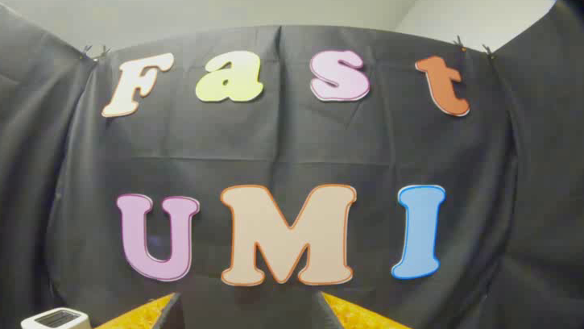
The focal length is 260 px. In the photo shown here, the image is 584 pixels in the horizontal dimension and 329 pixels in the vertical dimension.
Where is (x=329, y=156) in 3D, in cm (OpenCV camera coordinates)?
(10.1, -2.5, 71.1)

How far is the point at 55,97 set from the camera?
71.0 centimetres

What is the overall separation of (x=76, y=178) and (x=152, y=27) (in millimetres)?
1667

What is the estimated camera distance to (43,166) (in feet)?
2.12

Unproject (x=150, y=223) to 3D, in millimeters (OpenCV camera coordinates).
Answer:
(-417, 196, 682)

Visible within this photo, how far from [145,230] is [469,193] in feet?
3.27

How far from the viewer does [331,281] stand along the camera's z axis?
24.35 inches

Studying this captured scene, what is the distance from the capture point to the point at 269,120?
0.75m

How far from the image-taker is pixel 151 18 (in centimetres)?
156.6

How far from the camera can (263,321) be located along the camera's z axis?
0.59 m

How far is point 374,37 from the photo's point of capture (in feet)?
2.77

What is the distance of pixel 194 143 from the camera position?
2.431ft

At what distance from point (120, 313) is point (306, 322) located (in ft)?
2.02

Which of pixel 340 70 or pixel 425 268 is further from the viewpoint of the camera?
pixel 340 70

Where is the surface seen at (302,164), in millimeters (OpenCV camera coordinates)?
(29, -2, 707)

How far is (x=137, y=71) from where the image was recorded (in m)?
0.86

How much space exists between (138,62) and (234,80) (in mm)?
468

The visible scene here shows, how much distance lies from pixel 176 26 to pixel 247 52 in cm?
141.9

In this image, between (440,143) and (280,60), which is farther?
(280,60)

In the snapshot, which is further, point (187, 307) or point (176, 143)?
point (176, 143)

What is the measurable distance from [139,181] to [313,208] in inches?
21.00
